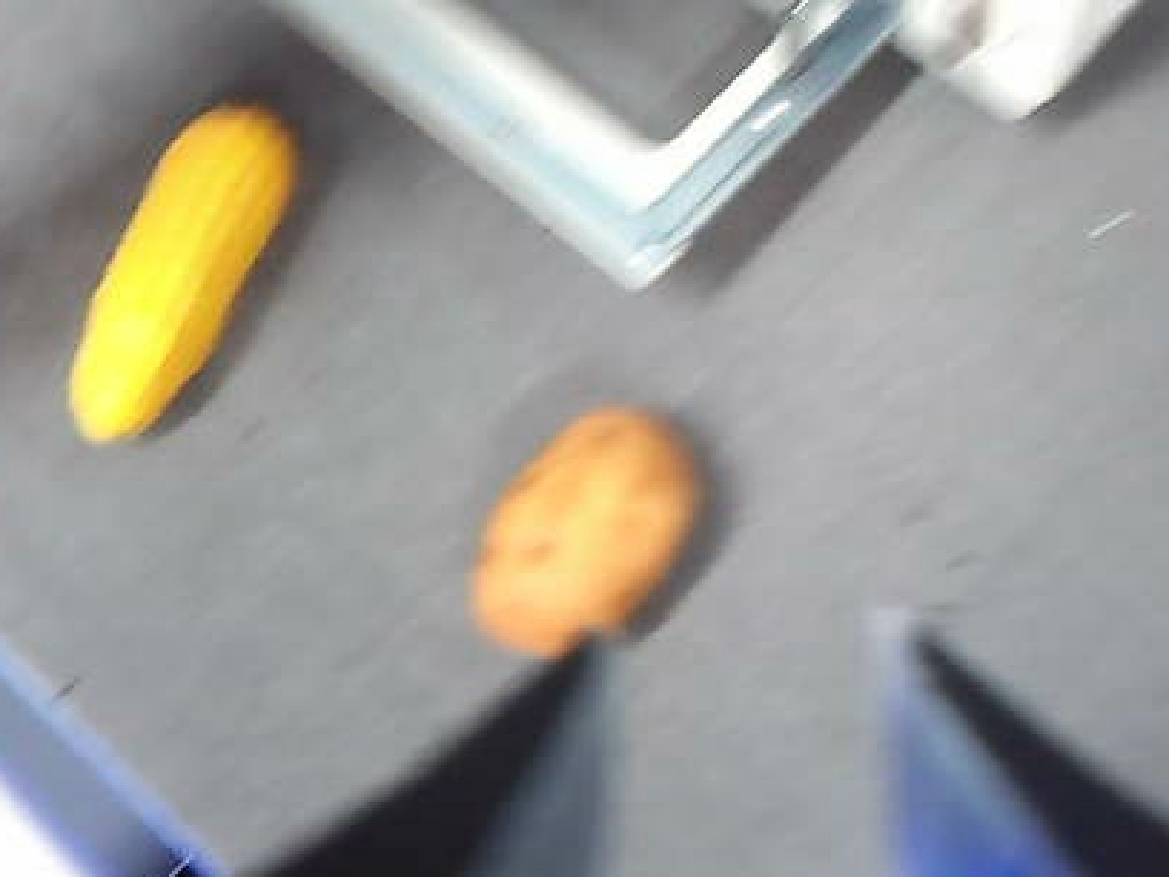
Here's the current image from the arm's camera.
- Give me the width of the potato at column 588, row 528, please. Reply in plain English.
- Around 0.062 m, I'd say.
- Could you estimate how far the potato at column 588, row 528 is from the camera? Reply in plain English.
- Somewhere near 0.434 m.
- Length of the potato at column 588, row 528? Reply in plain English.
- It's about 0.094 m long.
